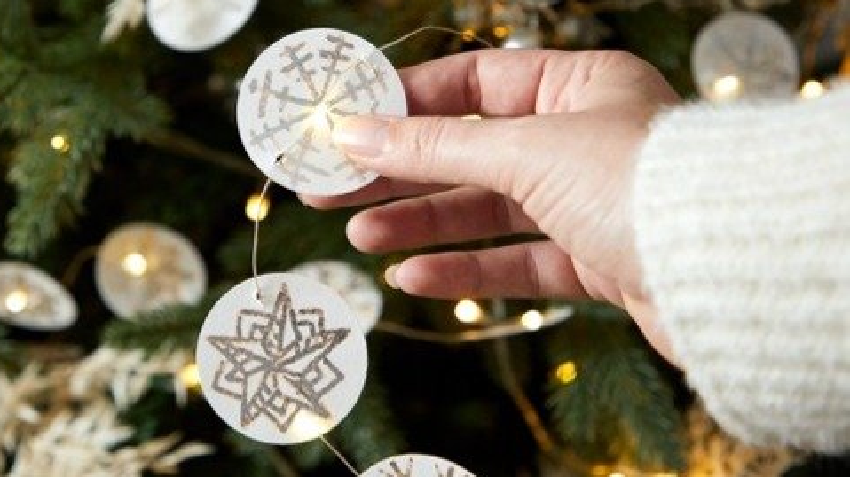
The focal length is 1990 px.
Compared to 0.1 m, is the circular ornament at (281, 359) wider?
no
